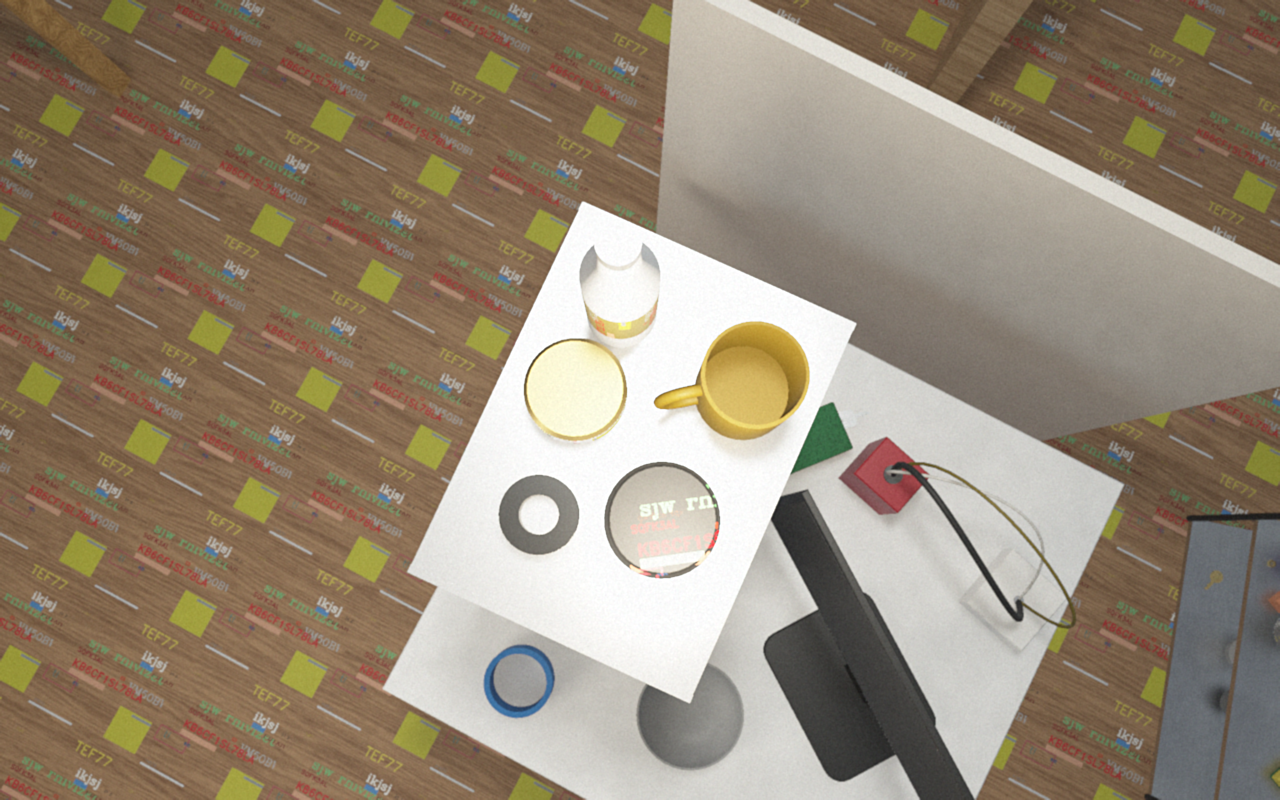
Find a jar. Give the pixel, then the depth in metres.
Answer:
(662,520), 0.834 metres

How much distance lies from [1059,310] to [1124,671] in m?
1.26

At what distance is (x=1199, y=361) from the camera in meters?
1.38

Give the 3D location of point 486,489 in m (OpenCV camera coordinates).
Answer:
(-0.127, 0.074, 0.940)

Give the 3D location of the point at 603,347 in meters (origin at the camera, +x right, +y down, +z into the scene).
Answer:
(-0.030, -0.043, 0.921)

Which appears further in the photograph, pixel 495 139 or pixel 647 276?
pixel 495 139

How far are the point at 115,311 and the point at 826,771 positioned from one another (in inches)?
71.23

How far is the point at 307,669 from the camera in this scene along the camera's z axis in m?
2.38

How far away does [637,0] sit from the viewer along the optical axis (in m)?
2.55

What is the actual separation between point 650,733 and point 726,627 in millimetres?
176

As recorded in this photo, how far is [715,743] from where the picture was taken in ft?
5.04

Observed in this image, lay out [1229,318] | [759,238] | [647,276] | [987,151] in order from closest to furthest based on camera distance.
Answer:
[647,276] < [987,151] < [1229,318] < [759,238]

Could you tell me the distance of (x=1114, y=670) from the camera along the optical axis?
7.820 feet

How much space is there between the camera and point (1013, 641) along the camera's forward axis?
1.52 meters

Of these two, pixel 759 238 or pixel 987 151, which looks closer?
pixel 987 151

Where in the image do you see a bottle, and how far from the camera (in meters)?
[620,285], 0.780 meters

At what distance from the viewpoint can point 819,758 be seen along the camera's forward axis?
5.049 feet

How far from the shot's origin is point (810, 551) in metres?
1.24

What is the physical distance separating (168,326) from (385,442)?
0.54 m
